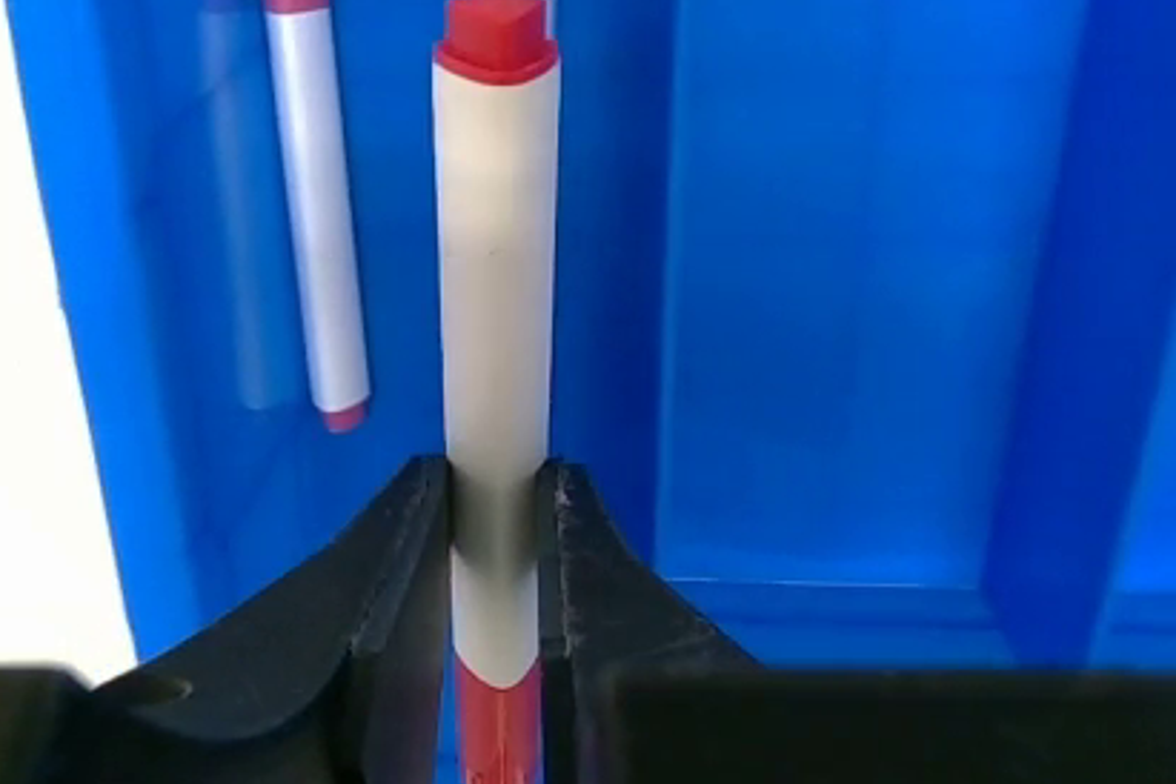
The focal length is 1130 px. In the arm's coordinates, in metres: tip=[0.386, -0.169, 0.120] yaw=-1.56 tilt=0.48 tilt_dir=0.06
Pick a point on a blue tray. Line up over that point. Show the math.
Blue tray: pixel (101, 293)
Spot straight below the gripper: (496, 486)
Gap right in the picture ≈ -0.061 m
Gap up in the picture ≈ 0.018 m
Picture right, in the arm's axes = (cos(yaw), sin(yaw)) = (cos(-1.56), sin(-1.56)) = (0.011, -1.000)
Picture up, in the arm's axes = (-sin(yaw), cos(yaw)) = (1.000, 0.011)
Move = gap right · picture right + gap up · picture up = -0.061 · (0.011, -1.000) + 0.018 · (1.000, 0.011) = (0.017, 0.061) m
New position = tip + move = (0.386, -0.169) + (0.017, 0.061) = (0.403, -0.108) m
Distance to move = √(0.017² + 0.061²) = 0.063 m
Lined up already (within 0.02 m)? 0.063 ≥ 0.02, so no
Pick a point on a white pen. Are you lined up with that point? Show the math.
White pen: pixel (496, 293)
Spot straight below the gripper: (496, 486)
Gap right in the picture ≈ 0.001 m
Gap up in the picture ≈ 0.034 m
Picture right, in the arm's axes = (cos(yaw), sin(yaw)) = (cos(-1.56), sin(-1.56)) = (0.011, -1.000)
Picture up, in the arm's axes = (-sin(yaw), cos(yaw)) = (1.000, 0.011)
Move = gap right · picture right + gap up · picture up = 0.001 · (0.011, -1.000) + 0.034 · (1.000, 0.011) = (0.034, -0.001) m
New position = tip + move = (0.386, -0.169) + (0.034, -0.001) = (0.420, -0.170) m
Distance to move = √(0.034² + (-0.001)²) = 0.034 m
Lined up (within 0.02 m)? 0.034 ≥ 0.02, so no
